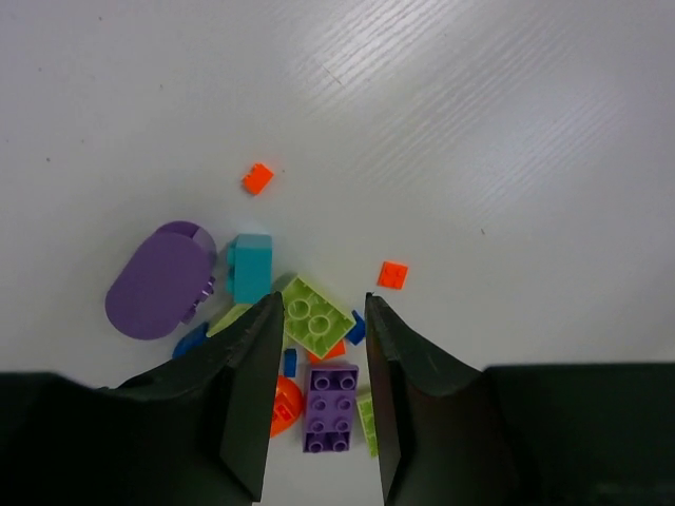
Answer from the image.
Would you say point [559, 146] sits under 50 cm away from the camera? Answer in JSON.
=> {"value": true}
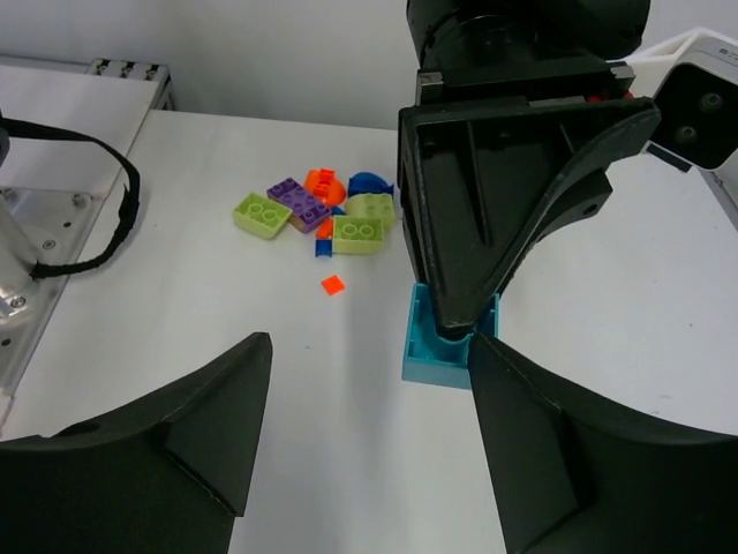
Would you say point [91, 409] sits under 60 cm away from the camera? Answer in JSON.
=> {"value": true}
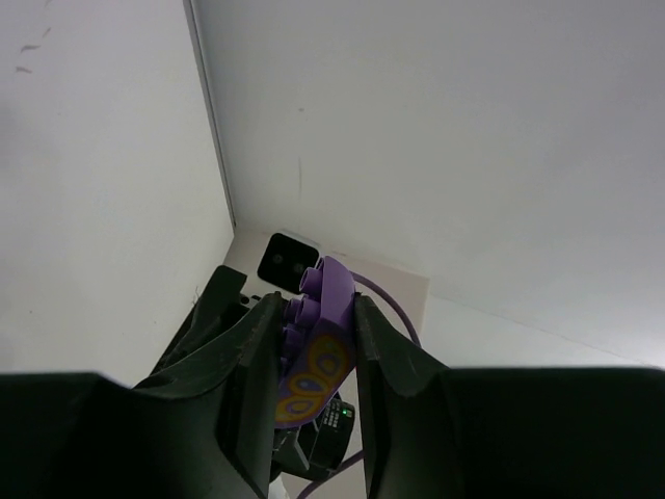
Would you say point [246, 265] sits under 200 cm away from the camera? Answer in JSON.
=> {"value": true}
